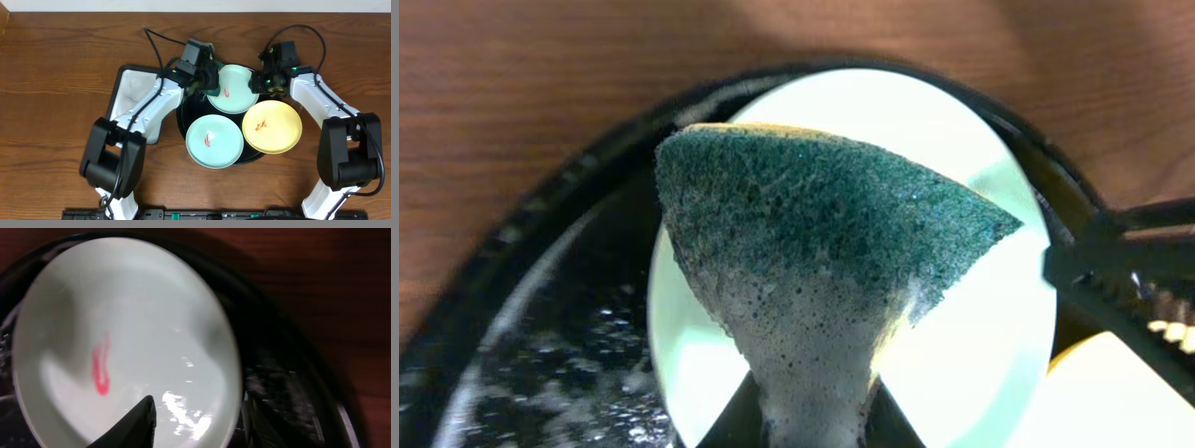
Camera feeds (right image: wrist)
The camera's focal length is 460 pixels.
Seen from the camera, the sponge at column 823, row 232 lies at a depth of 3.0 inches.
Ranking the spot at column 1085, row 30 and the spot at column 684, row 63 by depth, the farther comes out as the spot at column 1085, row 30.
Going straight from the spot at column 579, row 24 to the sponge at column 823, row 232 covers 6.1 inches.
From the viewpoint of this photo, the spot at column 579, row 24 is 7.0 inches away.
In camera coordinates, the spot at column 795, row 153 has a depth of 3.1 inches.
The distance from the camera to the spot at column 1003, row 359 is 8.7 inches.
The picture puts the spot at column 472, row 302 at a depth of 5.8 inches.
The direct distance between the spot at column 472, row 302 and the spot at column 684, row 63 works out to 4.5 inches.
